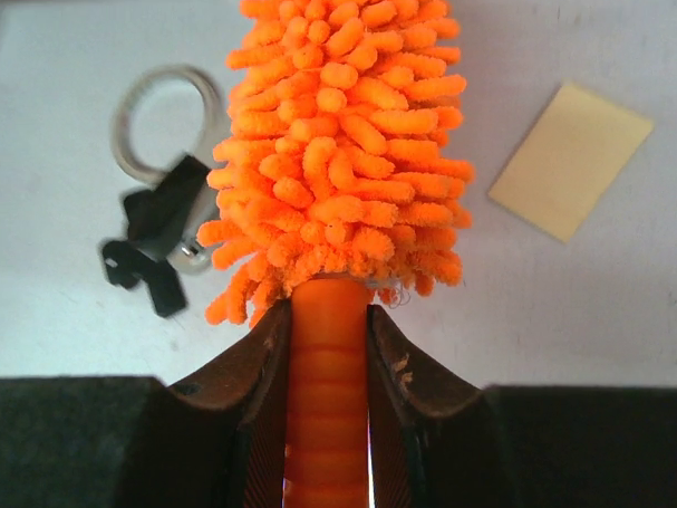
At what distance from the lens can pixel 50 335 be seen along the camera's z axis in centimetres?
33.8

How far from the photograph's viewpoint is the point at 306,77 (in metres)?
0.14

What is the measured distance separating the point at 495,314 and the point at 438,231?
0.13m

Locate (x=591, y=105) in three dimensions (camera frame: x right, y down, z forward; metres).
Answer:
(0.140, -0.082, 0.244)

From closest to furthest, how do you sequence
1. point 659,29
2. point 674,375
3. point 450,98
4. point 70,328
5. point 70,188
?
point 450,98 < point 674,375 < point 659,29 < point 70,328 < point 70,188

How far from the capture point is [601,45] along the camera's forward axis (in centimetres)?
25.7

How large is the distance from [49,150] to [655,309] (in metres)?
0.45

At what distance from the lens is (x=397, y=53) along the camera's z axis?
149mm

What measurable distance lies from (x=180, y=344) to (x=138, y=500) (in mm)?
285

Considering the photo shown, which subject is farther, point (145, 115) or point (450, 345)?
point (145, 115)

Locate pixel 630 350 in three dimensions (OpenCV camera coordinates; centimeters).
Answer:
(15.1, 5.0, 22.7)

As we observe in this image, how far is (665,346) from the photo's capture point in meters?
0.22

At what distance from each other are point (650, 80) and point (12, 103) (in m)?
0.49

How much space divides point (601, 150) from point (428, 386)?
22.2 cm

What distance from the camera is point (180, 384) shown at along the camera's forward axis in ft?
0.26

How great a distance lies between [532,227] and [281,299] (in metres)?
0.17

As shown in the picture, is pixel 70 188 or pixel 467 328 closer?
pixel 467 328

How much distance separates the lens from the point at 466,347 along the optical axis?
0.25 m

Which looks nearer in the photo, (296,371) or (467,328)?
(296,371)

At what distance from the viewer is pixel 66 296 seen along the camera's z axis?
0.34 metres

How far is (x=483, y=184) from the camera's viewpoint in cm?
26.3

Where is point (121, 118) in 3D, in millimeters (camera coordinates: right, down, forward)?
(-172, -107, 348)

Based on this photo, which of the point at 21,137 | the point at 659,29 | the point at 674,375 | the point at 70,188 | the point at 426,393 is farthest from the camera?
the point at 21,137
